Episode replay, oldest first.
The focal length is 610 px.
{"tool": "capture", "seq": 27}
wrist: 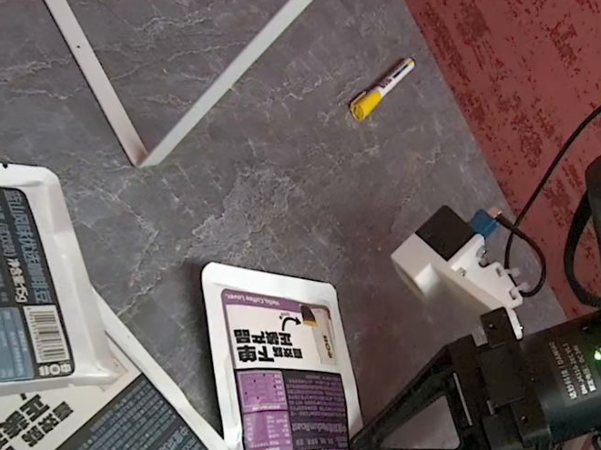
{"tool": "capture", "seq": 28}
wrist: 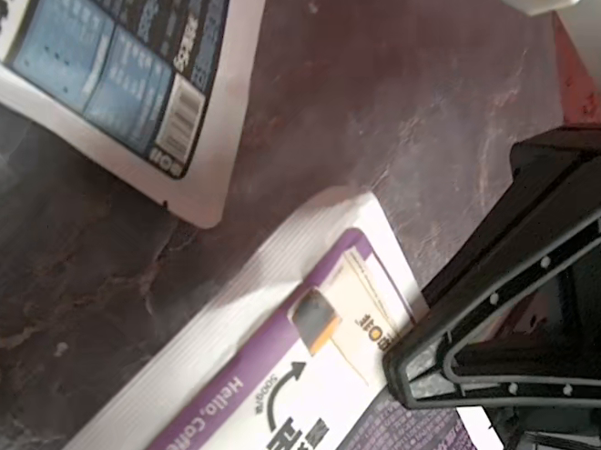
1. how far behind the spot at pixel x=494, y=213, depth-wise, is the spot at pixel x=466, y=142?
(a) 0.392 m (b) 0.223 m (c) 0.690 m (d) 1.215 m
(b) 0.223 m
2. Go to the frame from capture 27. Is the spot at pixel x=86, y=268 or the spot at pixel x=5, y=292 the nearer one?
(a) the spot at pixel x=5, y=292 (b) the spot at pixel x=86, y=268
(a) the spot at pixel x=5, y=292
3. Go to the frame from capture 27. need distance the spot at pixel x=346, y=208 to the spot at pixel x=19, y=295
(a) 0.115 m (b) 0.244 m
(b) 0.244 m
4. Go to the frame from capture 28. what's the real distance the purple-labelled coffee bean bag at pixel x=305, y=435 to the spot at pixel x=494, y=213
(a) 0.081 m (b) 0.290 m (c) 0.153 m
(a) 0.081 m
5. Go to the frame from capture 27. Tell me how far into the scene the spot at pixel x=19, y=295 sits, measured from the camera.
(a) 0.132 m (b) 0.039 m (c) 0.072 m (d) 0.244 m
(d) 0.244 m
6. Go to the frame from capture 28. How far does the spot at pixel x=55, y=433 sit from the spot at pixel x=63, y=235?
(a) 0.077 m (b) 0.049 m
(b) 0.049 m
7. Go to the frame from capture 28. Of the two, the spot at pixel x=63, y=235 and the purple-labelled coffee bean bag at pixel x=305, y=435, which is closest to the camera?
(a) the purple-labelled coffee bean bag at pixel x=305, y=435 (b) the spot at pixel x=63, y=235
(a) the purple-labelled coffee bean bag at pixel x=305, y=435
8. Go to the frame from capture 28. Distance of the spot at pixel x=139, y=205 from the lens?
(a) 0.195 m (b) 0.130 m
(a) 0.195 m
